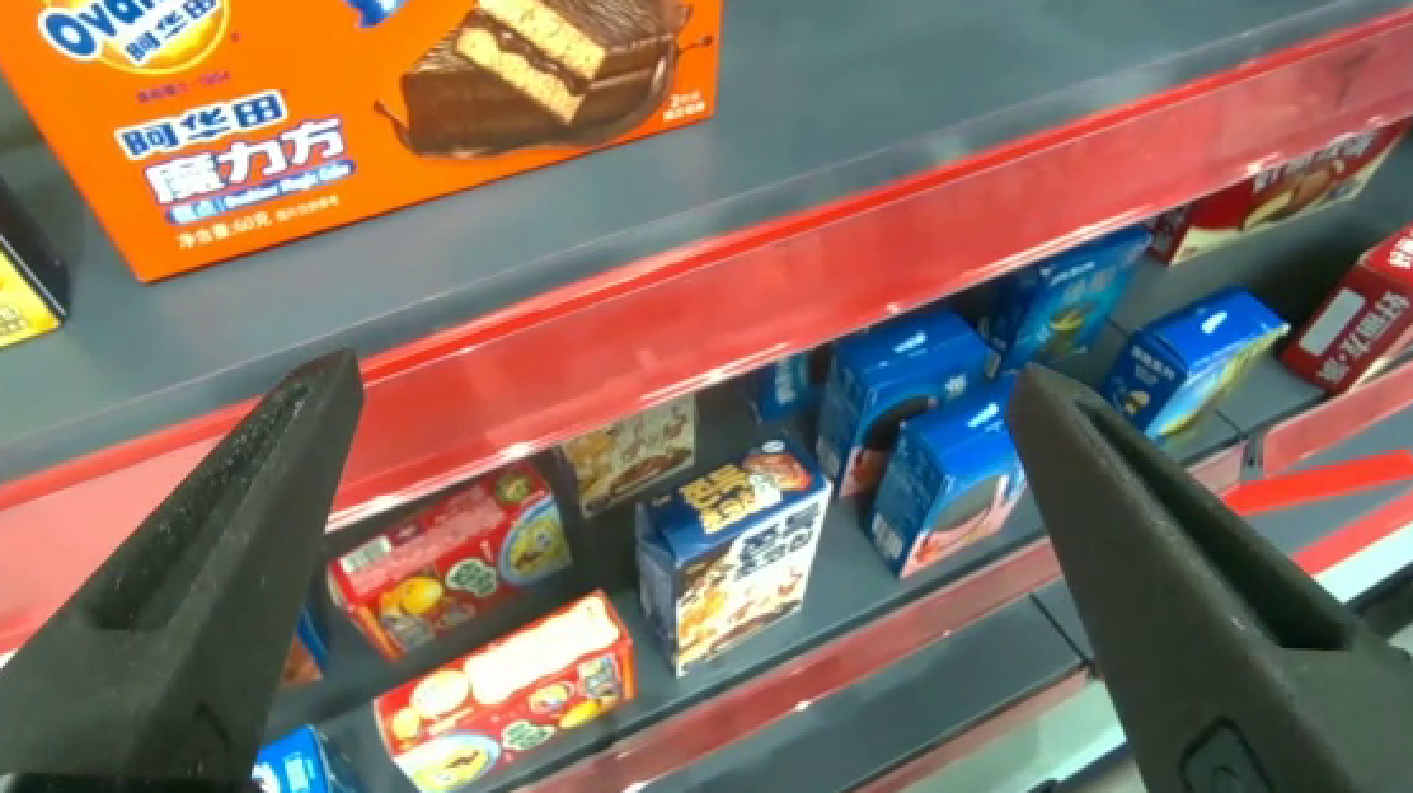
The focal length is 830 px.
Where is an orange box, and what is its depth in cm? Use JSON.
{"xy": [313, 95], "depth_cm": 19.3}
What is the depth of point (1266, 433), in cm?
63.2
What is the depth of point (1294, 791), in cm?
7.3
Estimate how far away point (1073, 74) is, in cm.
26.3
